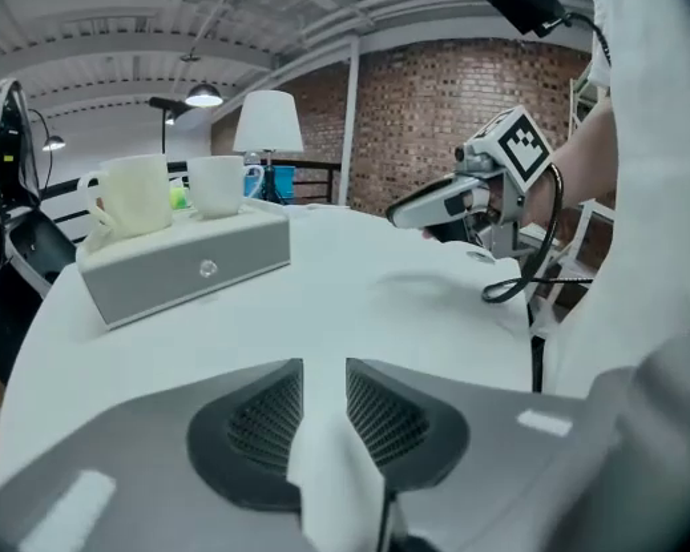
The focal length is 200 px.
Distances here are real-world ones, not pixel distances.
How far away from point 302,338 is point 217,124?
6648 mm

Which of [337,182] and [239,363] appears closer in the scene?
[239,363]

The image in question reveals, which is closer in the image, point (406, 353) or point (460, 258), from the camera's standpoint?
point (406, 353)

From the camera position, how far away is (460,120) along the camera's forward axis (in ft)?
4.66

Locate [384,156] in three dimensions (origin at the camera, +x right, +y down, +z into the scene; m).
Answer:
(0.469, -1.326, 2.019)

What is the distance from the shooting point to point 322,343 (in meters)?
0.17

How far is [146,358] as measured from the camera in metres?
0.12

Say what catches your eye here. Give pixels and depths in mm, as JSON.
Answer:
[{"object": "box", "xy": [184, 264], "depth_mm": 168}]

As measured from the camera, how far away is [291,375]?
95mm

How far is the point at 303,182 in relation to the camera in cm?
239.9

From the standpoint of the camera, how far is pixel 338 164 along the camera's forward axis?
231.9 centimetres

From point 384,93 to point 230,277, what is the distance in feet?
8.35

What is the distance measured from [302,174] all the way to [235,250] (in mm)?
3007

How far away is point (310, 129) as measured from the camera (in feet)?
8.16

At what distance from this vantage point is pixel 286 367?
0.10 meters

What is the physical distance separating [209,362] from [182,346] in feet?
0.11

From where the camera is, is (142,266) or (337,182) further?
(337,182)

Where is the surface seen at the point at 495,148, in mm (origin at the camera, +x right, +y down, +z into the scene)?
(149, -119, 150)
